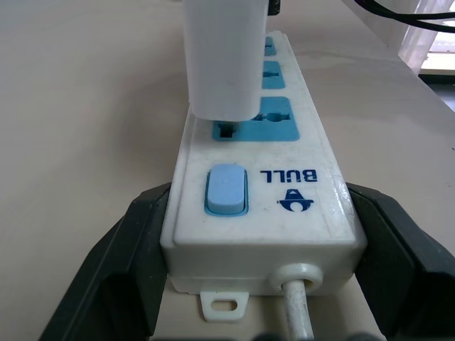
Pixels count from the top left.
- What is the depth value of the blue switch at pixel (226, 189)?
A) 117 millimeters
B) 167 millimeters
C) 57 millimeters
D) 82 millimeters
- D
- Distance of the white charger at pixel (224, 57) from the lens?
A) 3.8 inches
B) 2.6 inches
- B
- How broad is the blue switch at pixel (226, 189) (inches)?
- 0.5 inches
